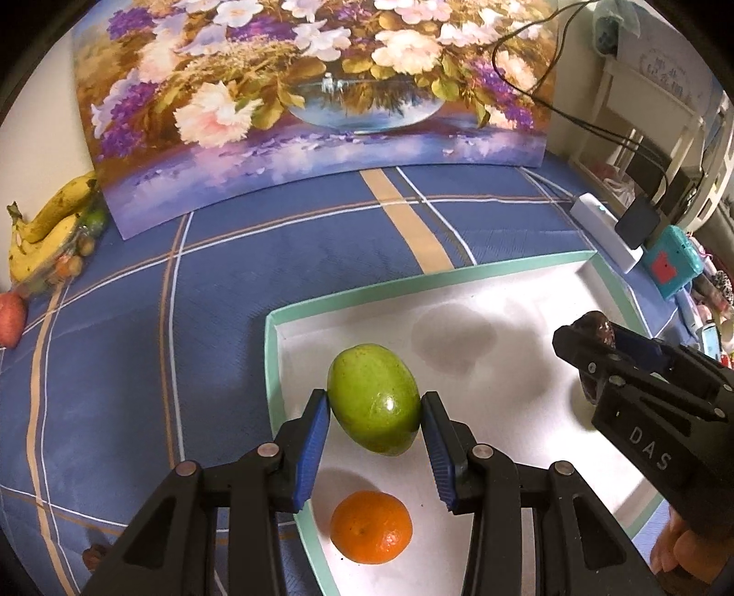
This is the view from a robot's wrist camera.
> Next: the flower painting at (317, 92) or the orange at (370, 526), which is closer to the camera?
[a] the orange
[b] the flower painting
a
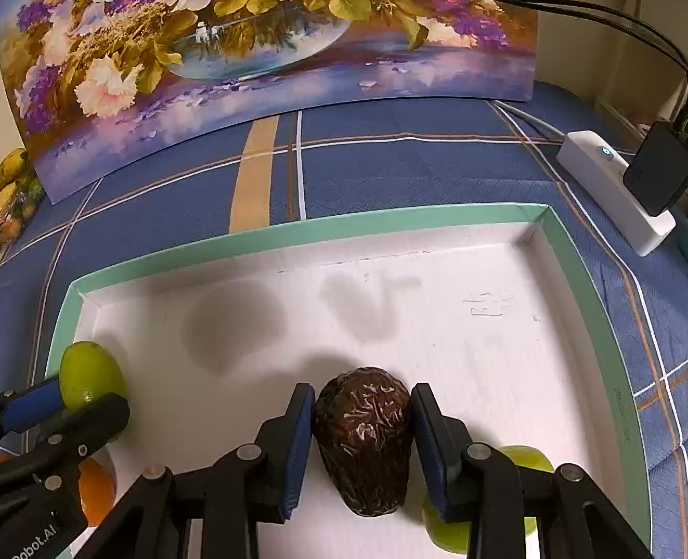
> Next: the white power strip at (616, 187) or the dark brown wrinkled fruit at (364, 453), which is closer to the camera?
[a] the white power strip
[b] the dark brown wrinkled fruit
b
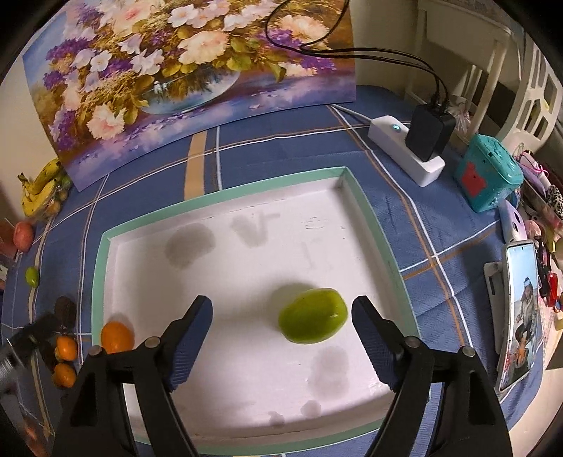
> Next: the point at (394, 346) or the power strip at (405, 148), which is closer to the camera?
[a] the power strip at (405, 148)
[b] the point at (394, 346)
b
